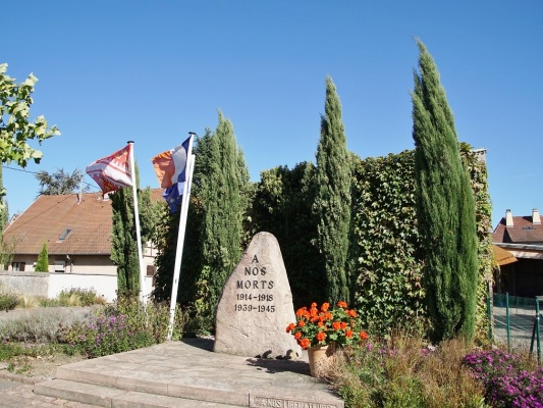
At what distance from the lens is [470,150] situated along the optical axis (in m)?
8.74

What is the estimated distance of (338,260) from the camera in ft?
29.4

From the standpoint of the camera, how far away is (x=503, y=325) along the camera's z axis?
11.6 metres

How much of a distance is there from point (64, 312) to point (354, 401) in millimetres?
8327

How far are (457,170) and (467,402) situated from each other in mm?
3888

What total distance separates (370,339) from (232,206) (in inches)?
184

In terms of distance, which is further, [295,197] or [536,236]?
[536,236]

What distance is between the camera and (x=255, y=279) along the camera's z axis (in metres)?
8.24

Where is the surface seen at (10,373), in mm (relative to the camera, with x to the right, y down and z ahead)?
(-4453, 2897, 7485)

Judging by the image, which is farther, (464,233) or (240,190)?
(240,190)

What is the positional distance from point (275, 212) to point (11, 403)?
6869mm

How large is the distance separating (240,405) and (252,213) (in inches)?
246

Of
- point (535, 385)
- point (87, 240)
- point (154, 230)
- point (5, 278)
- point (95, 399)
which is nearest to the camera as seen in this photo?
point (535, 385)

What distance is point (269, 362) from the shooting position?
25.0 ft

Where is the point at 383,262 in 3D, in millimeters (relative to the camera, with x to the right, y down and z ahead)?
(2173, 1137, 8714)

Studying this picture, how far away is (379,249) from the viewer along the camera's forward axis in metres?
8.82

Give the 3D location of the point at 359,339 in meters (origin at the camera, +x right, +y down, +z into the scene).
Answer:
(1.28, 1.97, 6.54)

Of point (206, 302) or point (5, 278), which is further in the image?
point (5, 278)

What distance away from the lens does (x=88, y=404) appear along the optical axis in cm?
620

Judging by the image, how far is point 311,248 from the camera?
10.5 metres

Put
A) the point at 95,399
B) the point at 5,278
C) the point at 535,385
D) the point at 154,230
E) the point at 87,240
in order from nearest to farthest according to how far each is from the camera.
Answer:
the point at 535,385, the point at 95,399, the point at 154,230, the point at 5,278, the point at 87,240

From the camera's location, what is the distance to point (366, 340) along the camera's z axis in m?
6.86

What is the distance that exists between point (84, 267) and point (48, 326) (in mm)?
19328
